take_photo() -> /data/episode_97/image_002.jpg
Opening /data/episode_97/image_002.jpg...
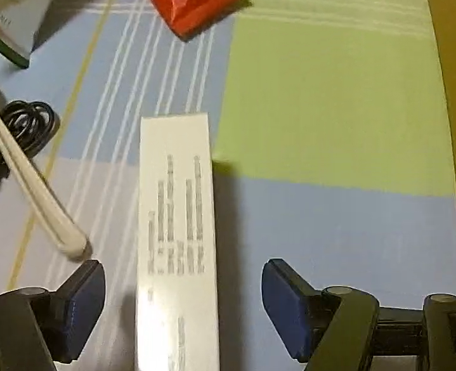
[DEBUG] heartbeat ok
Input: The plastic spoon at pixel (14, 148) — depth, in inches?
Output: approx. 8.1in
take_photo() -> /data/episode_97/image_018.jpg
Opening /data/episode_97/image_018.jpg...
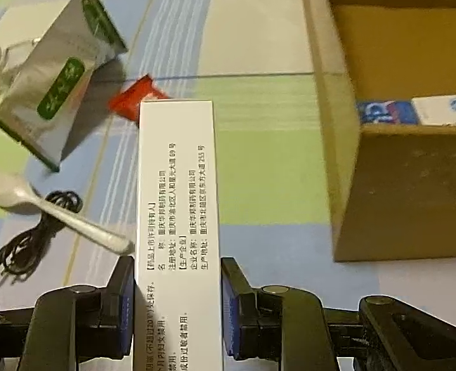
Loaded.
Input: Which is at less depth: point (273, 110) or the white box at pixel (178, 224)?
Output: the white box at pixel (178, 224)
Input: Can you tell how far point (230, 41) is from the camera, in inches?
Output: approx. 19.5in
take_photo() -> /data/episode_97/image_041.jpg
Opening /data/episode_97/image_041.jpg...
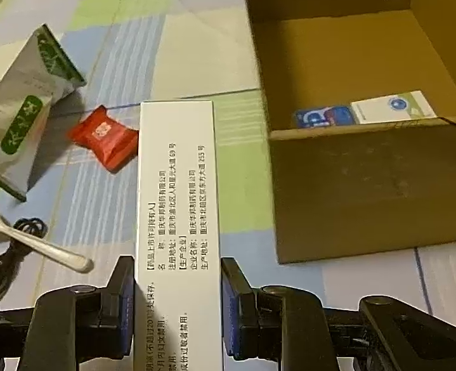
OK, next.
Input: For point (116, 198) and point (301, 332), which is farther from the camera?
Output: point (116, 198)
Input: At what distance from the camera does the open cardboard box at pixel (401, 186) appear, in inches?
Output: approx. 11.3in
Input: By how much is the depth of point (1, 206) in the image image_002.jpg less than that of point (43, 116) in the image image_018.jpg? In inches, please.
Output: 6.7in
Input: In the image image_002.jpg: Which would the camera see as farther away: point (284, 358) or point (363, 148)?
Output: point (363, 148)
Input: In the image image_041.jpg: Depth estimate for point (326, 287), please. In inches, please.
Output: approx. 13.2in
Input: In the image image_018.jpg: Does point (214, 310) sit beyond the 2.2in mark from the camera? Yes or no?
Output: yes
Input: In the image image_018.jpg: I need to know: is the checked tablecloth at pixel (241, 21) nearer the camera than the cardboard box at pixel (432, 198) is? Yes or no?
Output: no
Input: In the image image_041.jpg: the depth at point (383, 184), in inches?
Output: approx. 11.1in
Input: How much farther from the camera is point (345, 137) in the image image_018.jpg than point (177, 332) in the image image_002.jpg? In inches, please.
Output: 5.9in
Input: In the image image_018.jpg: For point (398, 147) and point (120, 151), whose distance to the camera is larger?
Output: point (120, 151)
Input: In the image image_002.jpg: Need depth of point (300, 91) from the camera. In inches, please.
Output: approx. 9.1in
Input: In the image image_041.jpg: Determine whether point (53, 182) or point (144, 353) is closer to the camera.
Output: point (144, 353)
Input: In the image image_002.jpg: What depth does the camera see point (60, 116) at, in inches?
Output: approx. 9.0in
